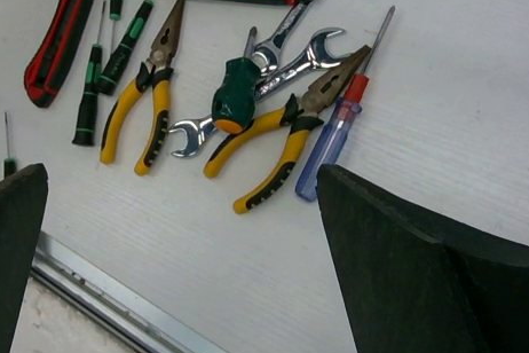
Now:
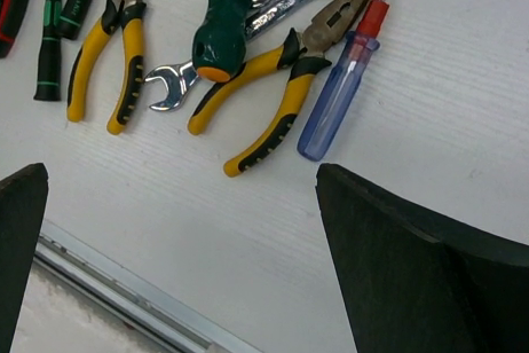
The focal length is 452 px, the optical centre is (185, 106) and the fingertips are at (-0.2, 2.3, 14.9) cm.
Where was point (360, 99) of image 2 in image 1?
[346, 152]
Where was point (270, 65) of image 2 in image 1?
[274, 122]
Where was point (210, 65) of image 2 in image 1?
[225, 118]
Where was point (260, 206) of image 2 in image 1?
[263, 241]
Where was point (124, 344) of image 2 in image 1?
out of view
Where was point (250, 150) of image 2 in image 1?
[256, 191]
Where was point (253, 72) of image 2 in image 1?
[260, 127]
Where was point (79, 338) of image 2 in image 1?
out of view
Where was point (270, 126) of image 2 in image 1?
[273, 171]
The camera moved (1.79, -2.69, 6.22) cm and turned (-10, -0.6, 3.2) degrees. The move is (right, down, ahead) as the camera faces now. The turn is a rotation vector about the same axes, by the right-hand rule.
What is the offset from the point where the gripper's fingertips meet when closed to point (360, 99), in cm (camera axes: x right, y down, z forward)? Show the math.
In image 1: (346, 152)
Lens distortion: small
Corrected for the turn = (346, 152) rotated by (10, 0.6, -3.2) degrees = (351, 64)
Disparity in y = 64 − 99 = -35 px
Pixels from centre = 64 − 106 = -42 px
Depth = (focal length × move down − pixels from centre × move ahead) ÷ disparity = (452 × (-2.69) − (-42) × 6.22) ÷ (-35) = (-1215.88 − (-261.24)) ÷ (-35) = -954.64 ÷ (-35) = 27.3 cm
Right of the camera = (x − centre x) × depth ÷ focal length = (360 − 185) × 27.3 ÷ 452 = 10.6 cm
Down from the camera = (y − centre y) × depth ÷ focal length = (99 − 106) × 27.3 ÷ 452 = -0.4 cm
Offset = (right, down, depth) − fingertips = (10.6, -0.4, 27.3) − (-0.2, 2.3, 14.9) = (10.8, -2.7, 12.4) cm
Between the fingers? no
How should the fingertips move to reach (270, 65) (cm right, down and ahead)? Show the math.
In image 1: (274, 122)
Lens distortion: small
Corrected for the turn = (274, 122) rotated by (10, 0.6, -3.2) degrees = (278, 37)
Disparity in y = 37 − 65 = -28 px
Pixels from centre = 37 − 106 = -69 px
Depth = (focal length × move down − pixels from centre × move ahead) ÷ disparity = (452 × (-2.69) − (-69) × 6.22) ÷ (-28) = (-1215.88 − (-429.18)) ÷ (-28) = -786.7 ÷ (-28) = 28.1 cm
Right of the camera = (x − centre x) × depth ÷ focal length = (270 − 185) × 28.1 ÷ 452 = 5.3 cm
Down from the camera = (y − centre y) × depth ÷ focal length = (65 − 106) × 28.1 ÷ 452 = -2.5 cm
Offset = (right, down, depth) − fingertips = (5.3, -2.5, 28.1) − (-0.2, 2.3, 14.9) = (5.5, -4.8, 13.2) cm
Between the fingers? no
